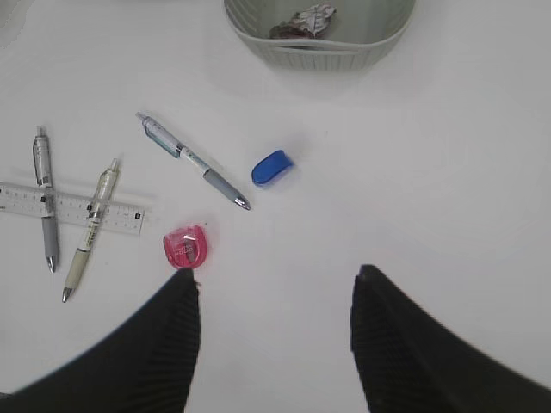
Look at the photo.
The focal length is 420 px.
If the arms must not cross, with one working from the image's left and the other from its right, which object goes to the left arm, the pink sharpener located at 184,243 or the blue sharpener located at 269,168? the pink sharpener
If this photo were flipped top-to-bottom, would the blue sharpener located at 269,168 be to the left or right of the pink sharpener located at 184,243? right
